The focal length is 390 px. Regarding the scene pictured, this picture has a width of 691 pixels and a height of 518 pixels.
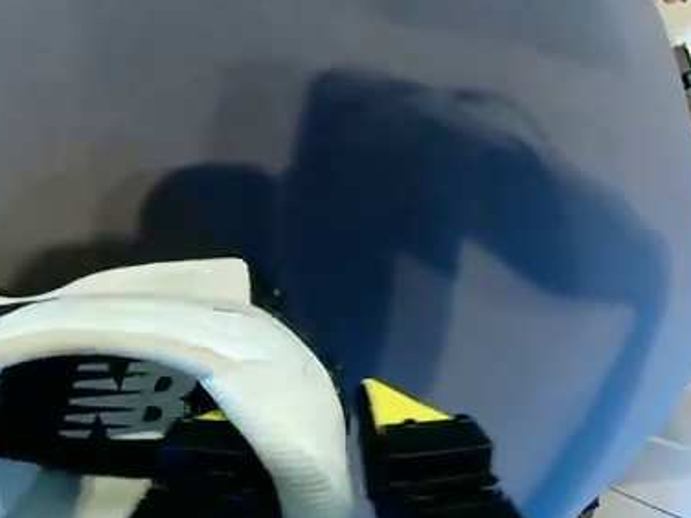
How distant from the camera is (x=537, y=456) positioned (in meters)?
0.27

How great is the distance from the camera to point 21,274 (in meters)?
0.13

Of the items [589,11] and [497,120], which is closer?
[497,120]

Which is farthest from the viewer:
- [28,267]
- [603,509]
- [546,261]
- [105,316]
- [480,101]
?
[603,509]

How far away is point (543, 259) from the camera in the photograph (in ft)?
0.83

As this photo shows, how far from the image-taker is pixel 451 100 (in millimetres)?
214

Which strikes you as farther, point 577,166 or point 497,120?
point 577,166

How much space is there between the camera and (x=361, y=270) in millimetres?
195

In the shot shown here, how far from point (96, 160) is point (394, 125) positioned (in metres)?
0.15

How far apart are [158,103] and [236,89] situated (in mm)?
37

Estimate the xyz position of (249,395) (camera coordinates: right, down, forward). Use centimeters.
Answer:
(-1.8, 2.7, 7.0)

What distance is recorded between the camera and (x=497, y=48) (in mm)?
230

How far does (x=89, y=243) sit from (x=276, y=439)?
13.0 centimetres

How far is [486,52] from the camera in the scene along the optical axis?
0.23m

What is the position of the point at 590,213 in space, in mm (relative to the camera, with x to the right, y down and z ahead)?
(208, -35, 279)

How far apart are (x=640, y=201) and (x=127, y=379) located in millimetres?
459

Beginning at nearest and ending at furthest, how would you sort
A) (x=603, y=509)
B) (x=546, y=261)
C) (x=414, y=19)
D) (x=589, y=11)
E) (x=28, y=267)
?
(x=28, y=267), (x=414, y=19), (x=546, y=261), (x=589, y=11), (x=603, y=509)

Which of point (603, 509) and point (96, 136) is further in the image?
point (603, 509)

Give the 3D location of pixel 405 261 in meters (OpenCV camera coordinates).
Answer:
(0.032, 0.002, 0.205)

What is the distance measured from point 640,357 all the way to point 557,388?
19.0cm

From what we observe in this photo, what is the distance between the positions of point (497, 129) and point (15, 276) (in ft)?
0.93

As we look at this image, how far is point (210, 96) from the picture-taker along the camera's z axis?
0.16 metres

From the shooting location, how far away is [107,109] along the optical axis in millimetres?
141
